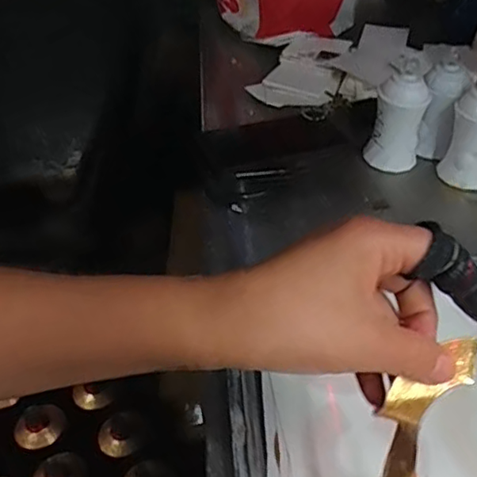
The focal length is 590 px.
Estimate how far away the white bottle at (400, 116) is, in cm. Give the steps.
Edge pixels: (412, 59), (385, 172)
True size ~ 12.7 cm
Apparent size = sqrt((412 - 385)**2 + (172 - 59)**2) = 116 px
Distance from the camera = focal length * true size / apparent size = 590 * 12.7 / 116 = 64.6 cm
